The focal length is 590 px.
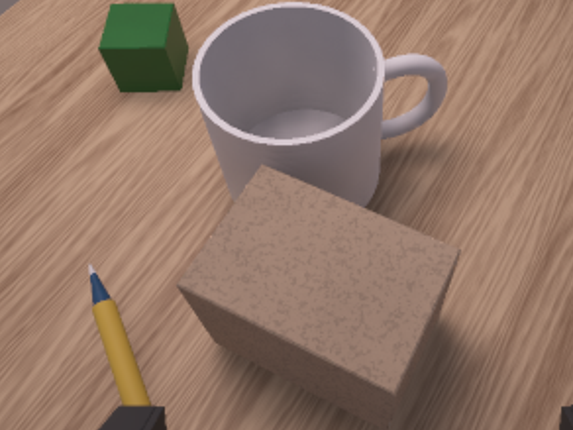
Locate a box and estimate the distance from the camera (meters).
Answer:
(320, 293), 0.217 meters

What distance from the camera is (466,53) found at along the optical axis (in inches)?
14.25

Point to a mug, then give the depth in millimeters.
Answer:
(305, 95), 336 millimeters

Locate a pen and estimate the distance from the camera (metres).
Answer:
(116,344), 0.281 metres

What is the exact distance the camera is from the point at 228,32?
0.281 meters

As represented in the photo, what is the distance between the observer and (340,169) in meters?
0.266

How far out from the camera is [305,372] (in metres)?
0.238

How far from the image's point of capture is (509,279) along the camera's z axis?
284 mm

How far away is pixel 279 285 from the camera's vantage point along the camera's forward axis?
0.221 meters

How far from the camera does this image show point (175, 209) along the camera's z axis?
327mm

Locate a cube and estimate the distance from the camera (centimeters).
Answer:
(144, 48), 33.8 centimeters

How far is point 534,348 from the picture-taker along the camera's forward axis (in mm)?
266
